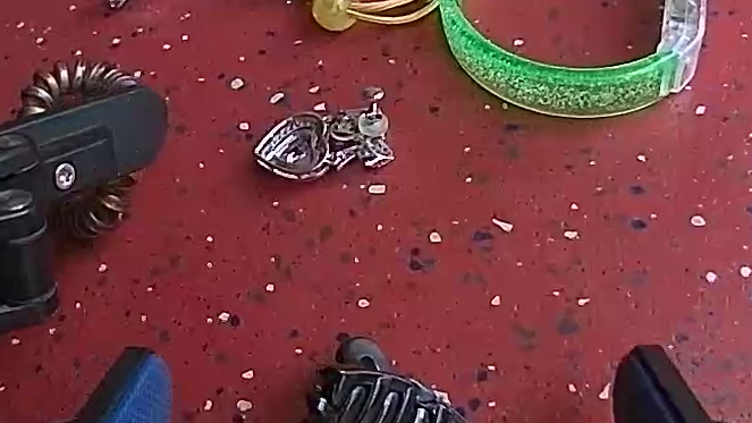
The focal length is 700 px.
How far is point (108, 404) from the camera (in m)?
0.10
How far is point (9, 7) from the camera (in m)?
0.24
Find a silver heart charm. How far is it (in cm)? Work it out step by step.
Position in the image: (319, 145)
Opposite edges: (253, 153), (388, 126)
Size in the image = √((388 − 253)² + (153 − 126)²) = 138 px
Physical size ≈ 3.4 cm
Depth = focal length × physical size / size in the image = 700 × 3.4 / 138 = 17.2 cm
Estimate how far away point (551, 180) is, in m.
0.16
